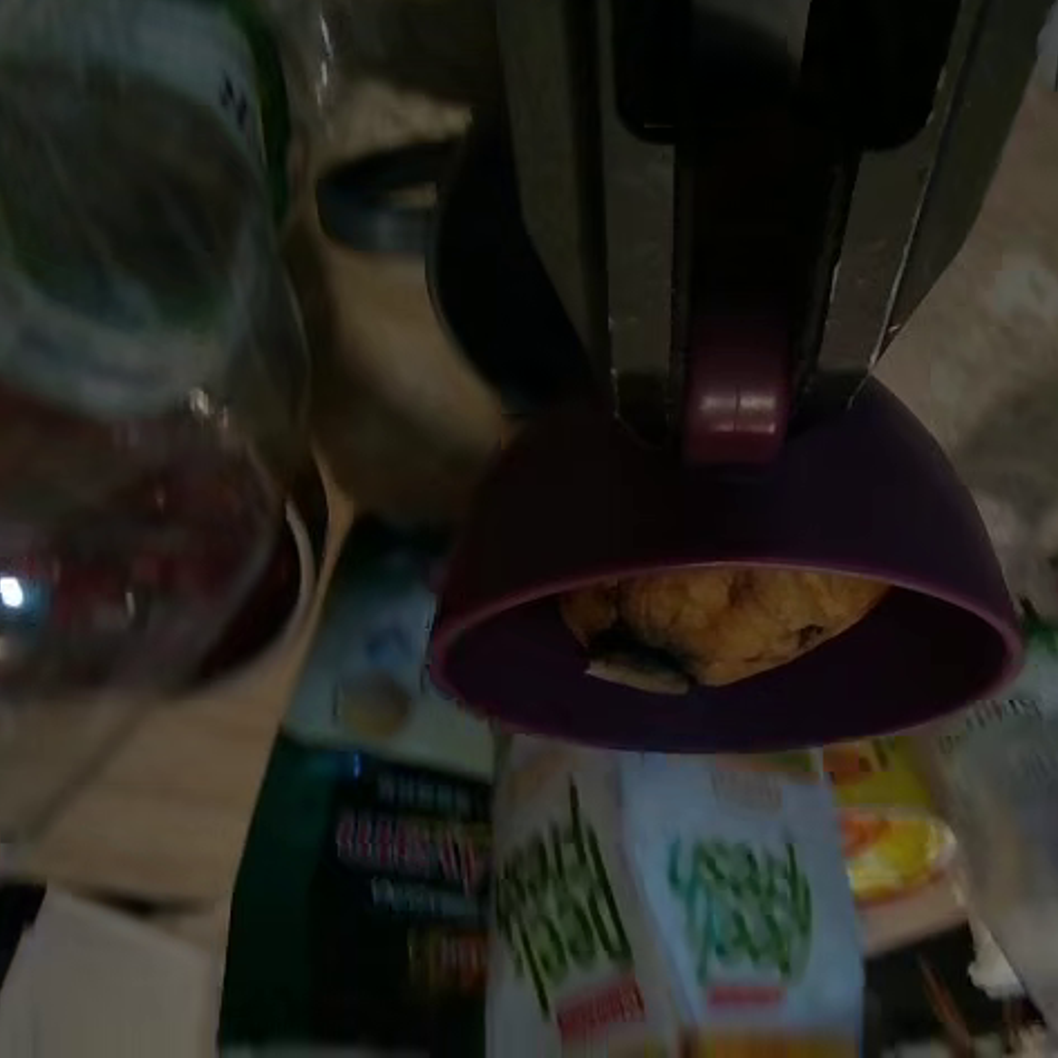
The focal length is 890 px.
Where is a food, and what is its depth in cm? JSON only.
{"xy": [672, 631], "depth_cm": 15.7}
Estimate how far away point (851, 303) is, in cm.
7.4
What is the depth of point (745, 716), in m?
0.19
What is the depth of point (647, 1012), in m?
0.20
